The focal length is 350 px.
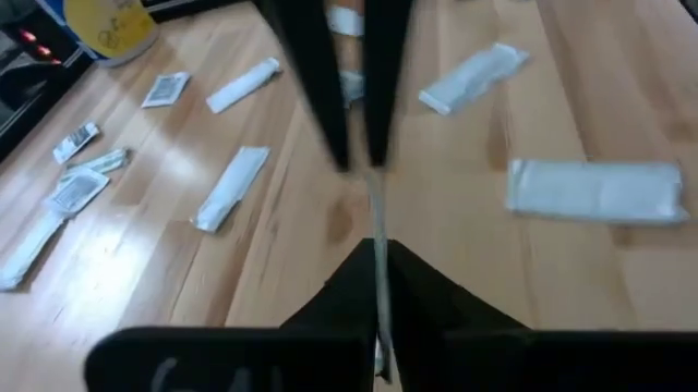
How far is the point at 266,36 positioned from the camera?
17.79 inches

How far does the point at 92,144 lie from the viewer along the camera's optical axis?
0.408m

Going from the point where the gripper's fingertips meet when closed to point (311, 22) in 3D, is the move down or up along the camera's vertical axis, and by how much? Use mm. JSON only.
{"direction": "up", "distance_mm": 50}

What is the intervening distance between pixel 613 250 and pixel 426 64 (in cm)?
21.8

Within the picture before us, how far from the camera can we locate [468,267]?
20.0 centimetres

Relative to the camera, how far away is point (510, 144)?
0.243m

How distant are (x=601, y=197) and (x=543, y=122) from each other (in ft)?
0.231

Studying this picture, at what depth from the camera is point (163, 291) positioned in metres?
0.251

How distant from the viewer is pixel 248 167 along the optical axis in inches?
12.04

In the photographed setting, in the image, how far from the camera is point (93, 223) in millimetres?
320

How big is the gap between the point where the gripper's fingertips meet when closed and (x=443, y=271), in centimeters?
10.5

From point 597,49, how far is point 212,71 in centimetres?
40.2

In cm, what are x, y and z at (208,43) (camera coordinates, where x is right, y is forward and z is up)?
(-19.9, 49.0, 21.9)

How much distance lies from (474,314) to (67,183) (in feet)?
1.463

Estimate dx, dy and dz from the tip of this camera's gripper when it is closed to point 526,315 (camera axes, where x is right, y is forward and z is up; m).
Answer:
(0.078, 0.067, -0.040)

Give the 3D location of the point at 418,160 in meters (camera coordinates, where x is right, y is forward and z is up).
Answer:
(0.049, 0.258, 0.028)

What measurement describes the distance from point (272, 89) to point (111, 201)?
0.623 ft

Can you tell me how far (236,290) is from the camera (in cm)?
23.4

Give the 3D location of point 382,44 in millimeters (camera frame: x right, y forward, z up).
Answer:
(5, 62, 27)

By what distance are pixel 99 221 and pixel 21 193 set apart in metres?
0.154

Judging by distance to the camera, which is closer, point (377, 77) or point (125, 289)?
point (377, 77)

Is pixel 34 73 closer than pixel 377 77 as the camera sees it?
No

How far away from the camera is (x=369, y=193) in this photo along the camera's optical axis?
25.2 cm

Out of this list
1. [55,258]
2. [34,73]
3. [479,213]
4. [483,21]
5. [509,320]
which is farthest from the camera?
[34,73]

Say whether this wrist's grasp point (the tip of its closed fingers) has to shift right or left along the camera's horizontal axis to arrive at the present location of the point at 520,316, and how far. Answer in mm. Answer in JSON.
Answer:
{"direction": "right", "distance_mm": 75}

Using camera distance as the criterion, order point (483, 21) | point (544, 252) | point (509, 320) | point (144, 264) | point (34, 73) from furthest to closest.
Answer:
point (34, 73)
point (483, 21)
point (144, 264)
point (544, 252)
point (509, 320)

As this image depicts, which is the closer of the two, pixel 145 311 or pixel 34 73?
pixel 145 311
